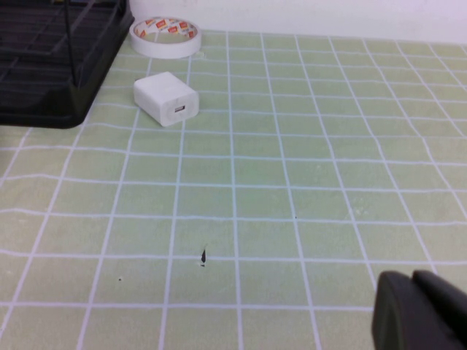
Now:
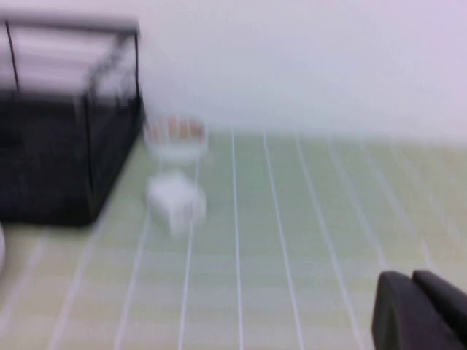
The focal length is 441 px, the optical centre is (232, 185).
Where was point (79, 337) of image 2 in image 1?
[69, 229]
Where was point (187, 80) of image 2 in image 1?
out of view
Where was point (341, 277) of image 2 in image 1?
[339, 174]
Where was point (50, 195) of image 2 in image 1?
[31, 89]
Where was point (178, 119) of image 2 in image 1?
[167, 19]
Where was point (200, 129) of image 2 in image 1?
[191, 27]
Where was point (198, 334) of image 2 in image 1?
[192, 226]
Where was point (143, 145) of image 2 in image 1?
[131, 46]
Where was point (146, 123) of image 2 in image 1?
[133, 21]
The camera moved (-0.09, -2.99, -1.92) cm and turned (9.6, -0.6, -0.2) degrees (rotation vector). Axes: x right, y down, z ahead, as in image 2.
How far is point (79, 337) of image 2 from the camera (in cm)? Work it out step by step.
Match in image 1: (69, 229)
Lens distortion: small
Without the rotation = (69, 229) rotated by (-9.6, 0.6, 0.2) degrees = (69, 305)
Shift in y = 305 - 337 = -32 px
Pixels from centre = 305 - 185 = 120 px
Depth = (focal length * move down - pixels from centre * move ahead) / shift = (441 * (-2.99) - 120 * (-1.92)) / (-32) = (-1318.59 - (-230.4)) / (-32) = -1088.19 / (-32) = 34.0 cm
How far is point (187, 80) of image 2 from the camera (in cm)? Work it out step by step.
Match in image 1: out of view, so can't triangulate
Depth by eye ≈ 68.2 cm
